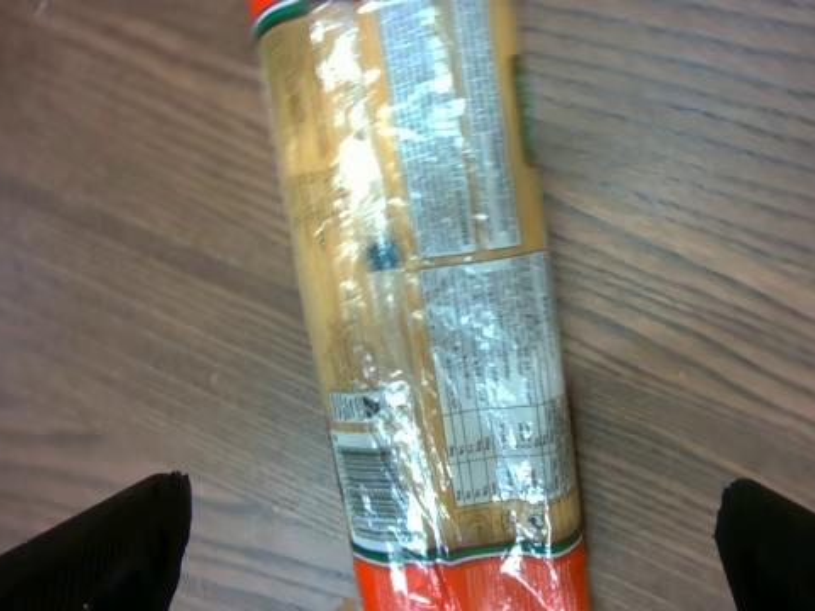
Q: In gripper-forward terms, how far away is the long pasta pack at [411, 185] from the tips?
A: It's 9.4 cm.
Q: From the gripper's perspective, how far above or below its aim is the long pasta pack?
A: Move 3.4 cm up.
Q: Where does the long pasta pack sit, left or right, with respect to the gripper?
A: I'm going with left.
